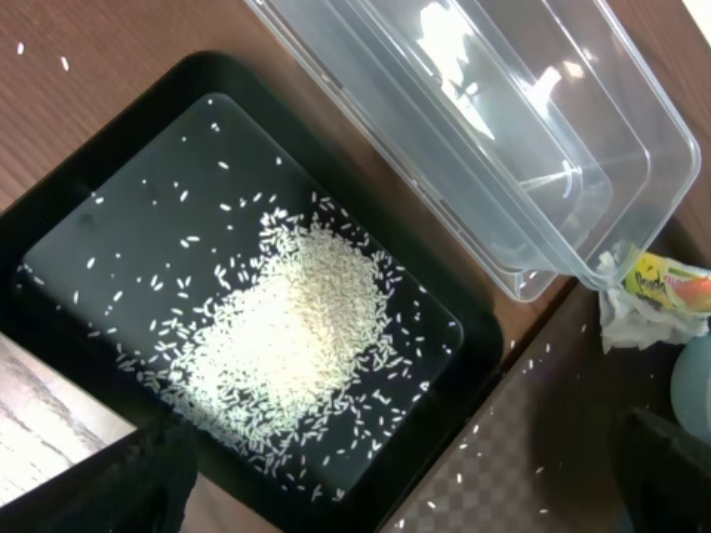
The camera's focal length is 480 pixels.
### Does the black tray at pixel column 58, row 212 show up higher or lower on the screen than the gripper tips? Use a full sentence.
The black tray at pixel column 58, row 212 is higher in the image.

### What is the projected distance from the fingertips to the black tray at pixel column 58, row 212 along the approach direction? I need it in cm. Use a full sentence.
In the gripper's forward direction, the gap from the tips to the black tray measures 18.4 centimetres.

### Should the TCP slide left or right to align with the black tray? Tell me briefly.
The black tray is positioned to the gripper's left.

